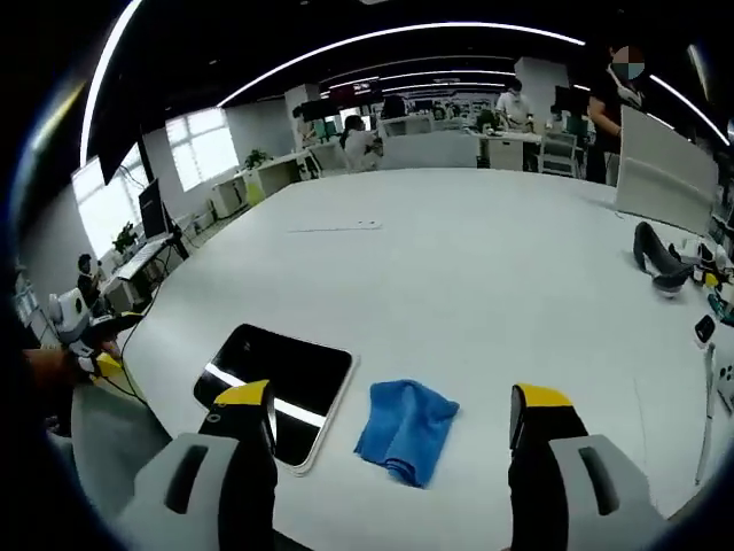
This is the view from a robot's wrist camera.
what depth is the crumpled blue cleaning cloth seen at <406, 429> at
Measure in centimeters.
18.2
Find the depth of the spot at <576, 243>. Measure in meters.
0.406
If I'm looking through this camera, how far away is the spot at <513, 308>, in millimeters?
309
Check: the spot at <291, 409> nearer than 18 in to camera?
Yes.
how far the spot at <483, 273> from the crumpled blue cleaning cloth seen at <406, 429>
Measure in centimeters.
28.5
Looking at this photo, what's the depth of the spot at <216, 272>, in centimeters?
54.3
